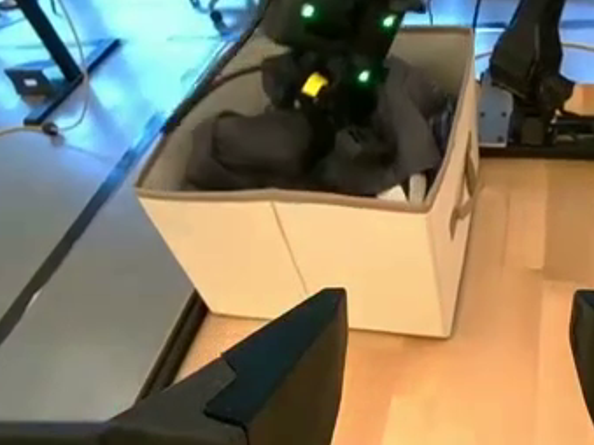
Relative to the camera, point (212,274) sits at a depth of 63.1 centimeters.
In this image, the depth of point (62,46) is roughly 328.1 centimeters.
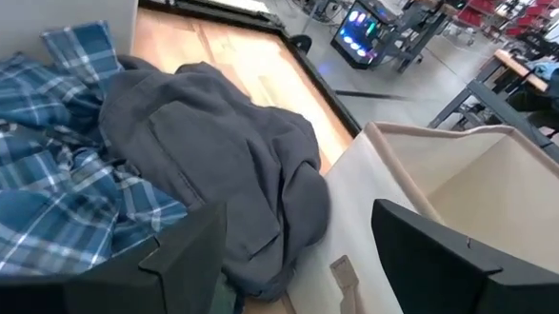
Relative to the camera, point (490,68) sits at a depth of 253.5 centimeters.
In this image, the depth of point (493,257) is roughly 6.4 centimeters.
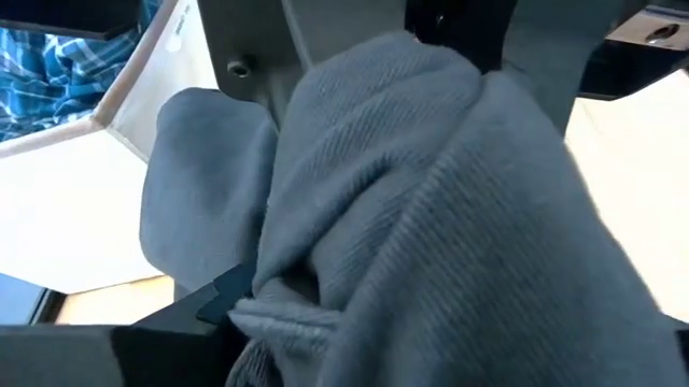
Relative to the camera, point (648,227) sits at a depth of 25.1 centimeters.
In this image, the depth of point (121,122) is roughly 20.8 centimeters.
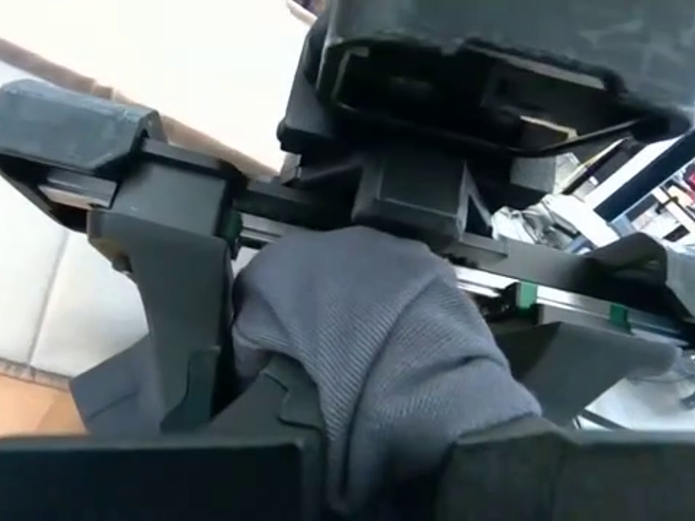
Relative to the camera, point (136,330) sits at a depth of 28.4 centimeters.
In this image, the depth of point (319,197) is roughly 11.3 centimeters.
